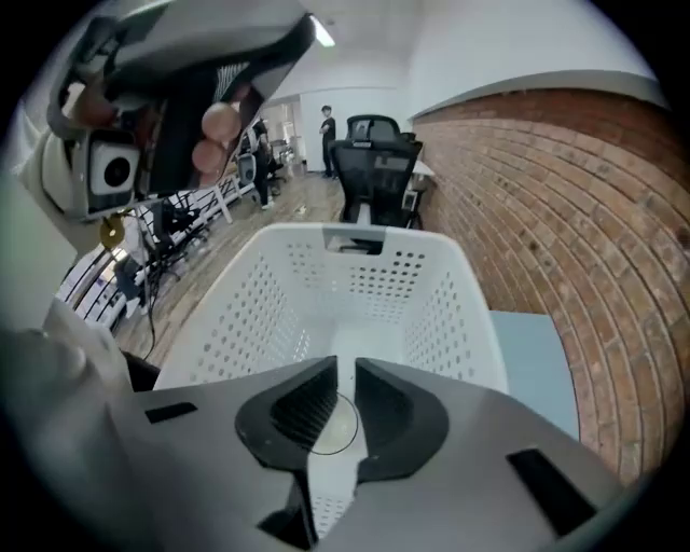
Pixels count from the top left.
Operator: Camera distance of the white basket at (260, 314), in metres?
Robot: 0.208 metres
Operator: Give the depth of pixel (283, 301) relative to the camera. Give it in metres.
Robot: 0.255 metres
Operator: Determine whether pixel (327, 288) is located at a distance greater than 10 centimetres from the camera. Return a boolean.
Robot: True
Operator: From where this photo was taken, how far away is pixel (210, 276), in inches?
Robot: 58.0 inches
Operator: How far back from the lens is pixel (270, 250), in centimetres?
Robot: 21.6 centimetres
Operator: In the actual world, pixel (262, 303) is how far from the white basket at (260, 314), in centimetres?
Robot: 1.5 centimetres
